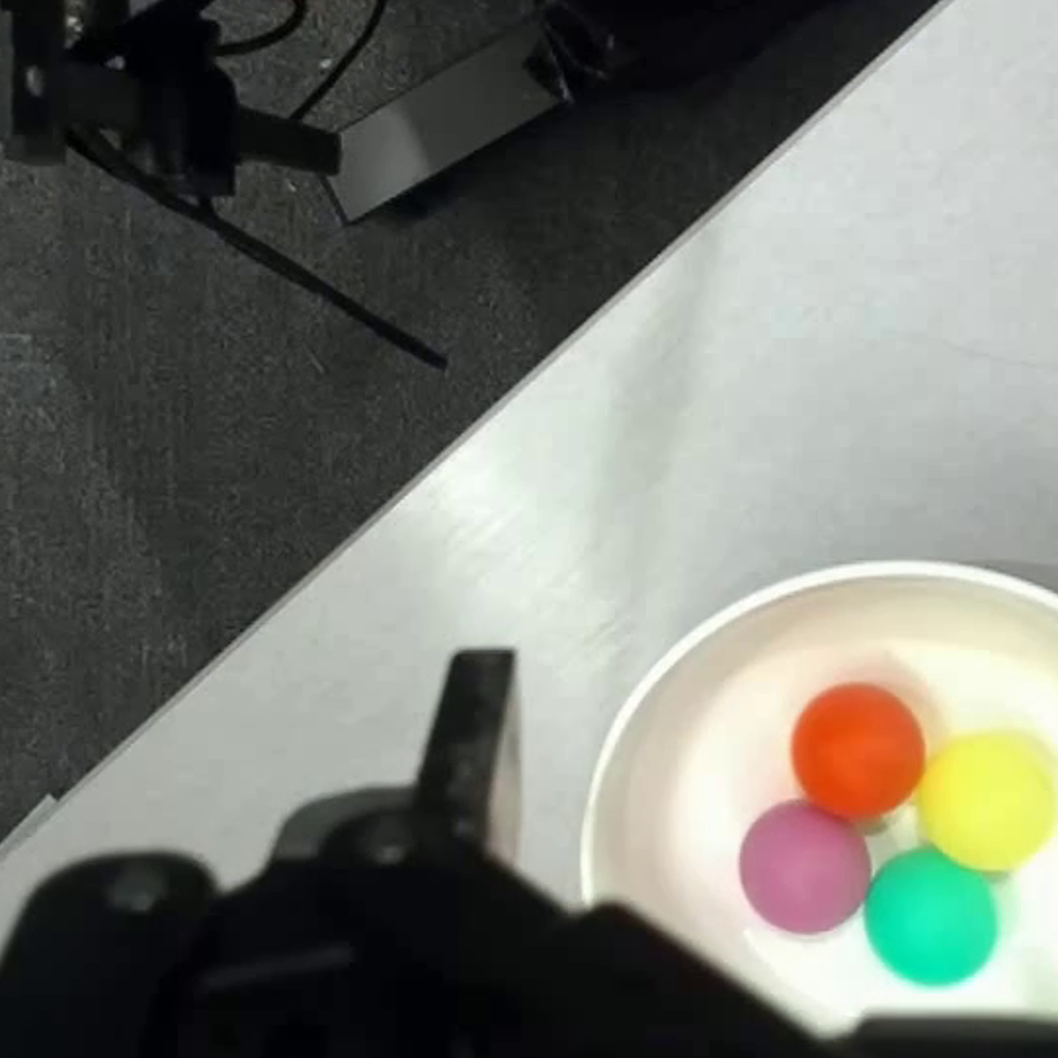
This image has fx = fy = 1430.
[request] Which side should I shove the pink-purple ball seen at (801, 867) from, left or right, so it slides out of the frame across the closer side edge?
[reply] left
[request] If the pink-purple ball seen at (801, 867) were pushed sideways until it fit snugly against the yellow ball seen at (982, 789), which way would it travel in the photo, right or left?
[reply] right
